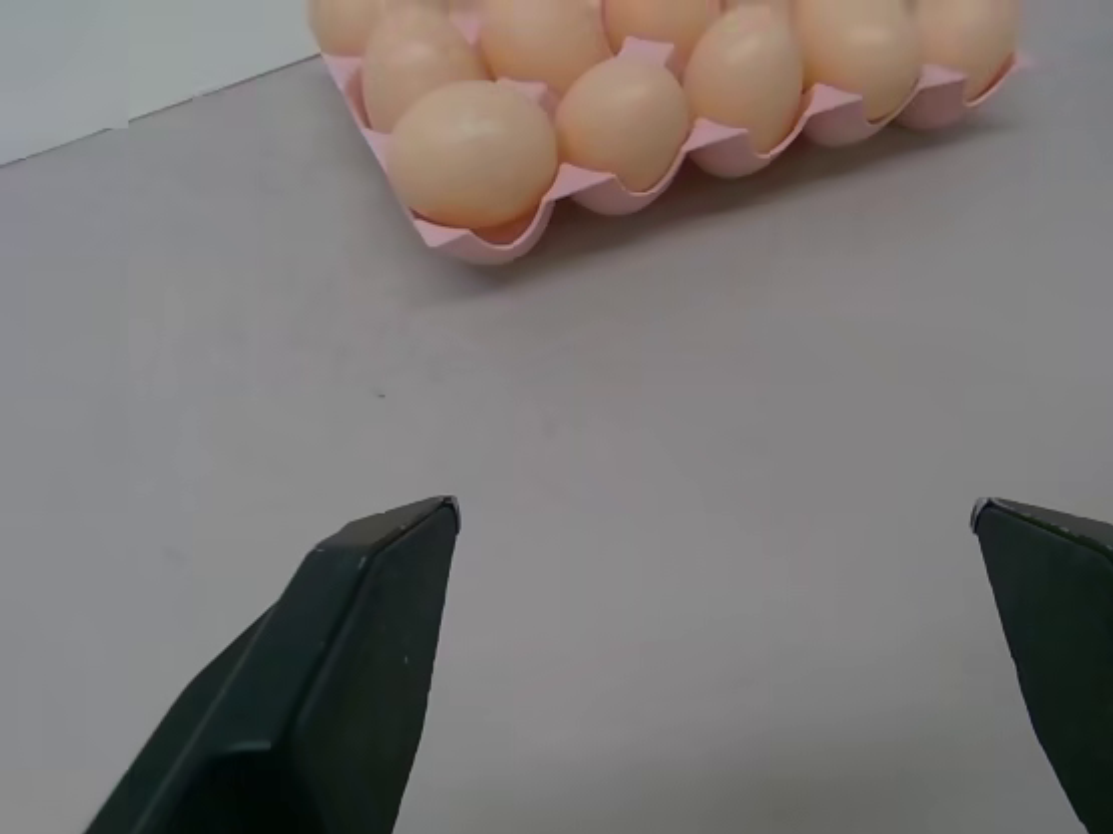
To grasp the egg at pixel (474, 145), the gripper must open about 4.9 cm.
